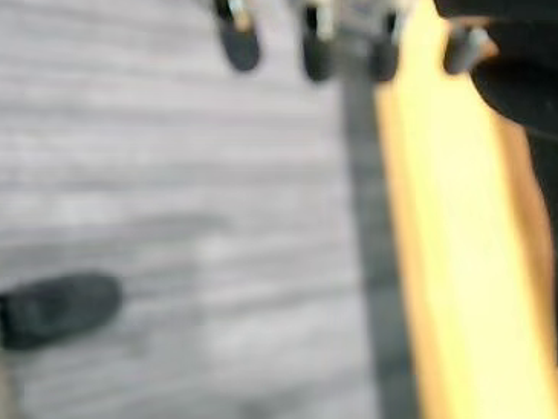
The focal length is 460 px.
Input: Which is further off, the surface at <361, 357> or the surface at <444, 398>?
Output: The surface at <361, 357>.
Input: Tell me the distance between the surface at <202, 335> and the surface at <32, 251>. Report lengths in cm.
Output: 19.9 cm.
Input: what is distance of the surface at <207, 268> to the camera
Report lengths in cm.
Output: 57.3 cm.
Input: Answer this for the image: the surface at <32, 251> closer to the camera than the surface at <263, 94>? Answer yes or no.
Output: Yes.
Input: Determine whether the surface at <480, 22> is positioned at a distance of less than 10 cm from the camera. Answer yes or no.
Output: Yes.
Input: What's the depth of the surface at <202, 335> in this frame in cm?
Output: 55.6 cm.
